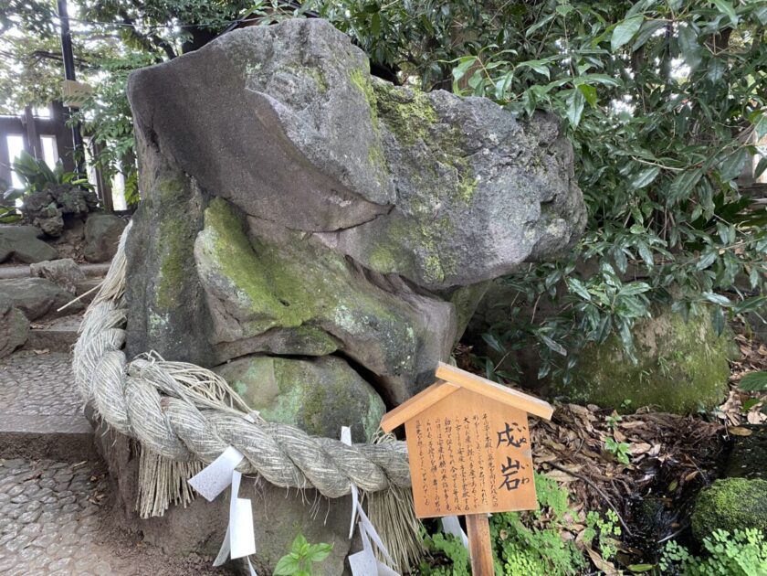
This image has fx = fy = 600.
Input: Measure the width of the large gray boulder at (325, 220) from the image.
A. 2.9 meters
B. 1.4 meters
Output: B
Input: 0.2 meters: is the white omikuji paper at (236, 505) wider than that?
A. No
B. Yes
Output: A
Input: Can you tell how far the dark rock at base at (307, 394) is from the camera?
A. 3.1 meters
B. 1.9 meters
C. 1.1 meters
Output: B
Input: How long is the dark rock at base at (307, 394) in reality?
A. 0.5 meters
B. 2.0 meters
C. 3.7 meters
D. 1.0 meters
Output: A
